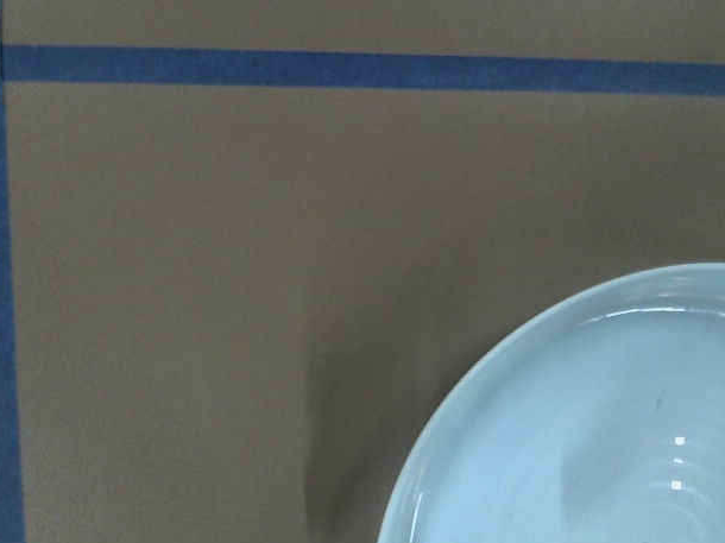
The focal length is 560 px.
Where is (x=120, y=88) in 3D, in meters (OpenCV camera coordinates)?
(-0.070, -0.053, 0.163)

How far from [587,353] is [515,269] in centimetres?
3.5

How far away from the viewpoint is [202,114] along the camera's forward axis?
16.5 centimetres

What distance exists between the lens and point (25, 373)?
0.164 meters

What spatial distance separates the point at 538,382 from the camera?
17.4 centimetres

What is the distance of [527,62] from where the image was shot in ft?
0.566

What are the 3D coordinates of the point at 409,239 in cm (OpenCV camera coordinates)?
(1.4, -1.0, 17.1)

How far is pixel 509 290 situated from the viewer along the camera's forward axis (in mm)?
175

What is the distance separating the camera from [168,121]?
164 millimetres

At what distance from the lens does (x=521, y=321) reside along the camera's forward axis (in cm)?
17.5

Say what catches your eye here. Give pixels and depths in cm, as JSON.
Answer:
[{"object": "ridged plate", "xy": [590, 443], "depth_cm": 17.7}]

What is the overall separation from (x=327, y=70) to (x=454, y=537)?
0.149 m

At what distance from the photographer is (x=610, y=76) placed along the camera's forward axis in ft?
0.574

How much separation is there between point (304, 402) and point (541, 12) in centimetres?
13.9

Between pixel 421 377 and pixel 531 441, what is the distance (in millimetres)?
41
